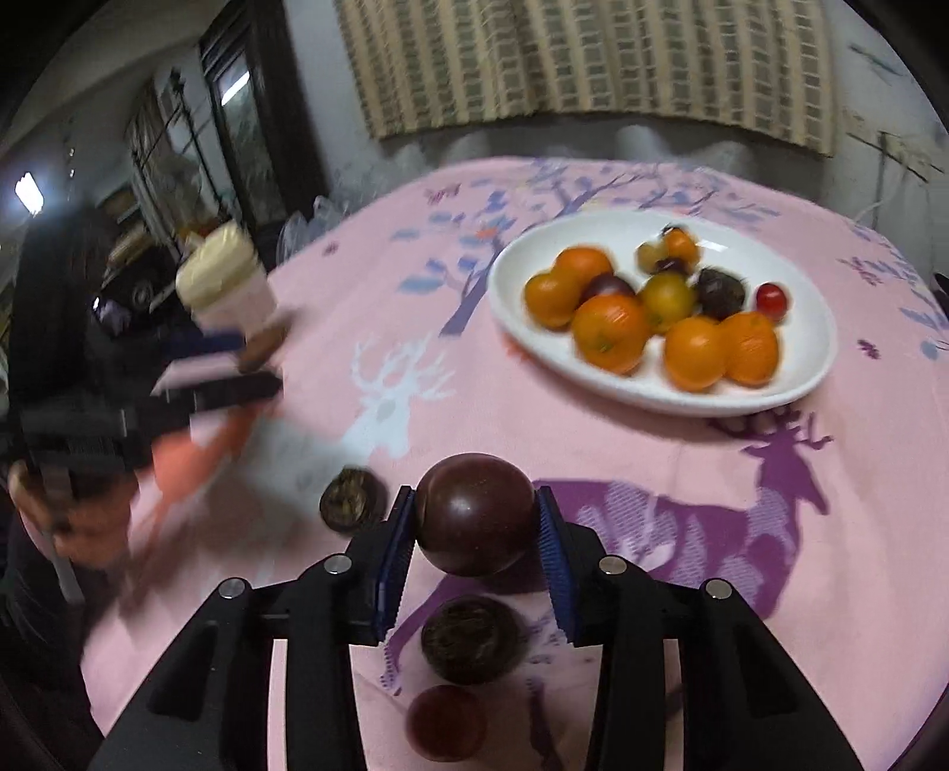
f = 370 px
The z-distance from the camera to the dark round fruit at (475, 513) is 97 mm.
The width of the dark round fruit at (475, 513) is 37 mm.
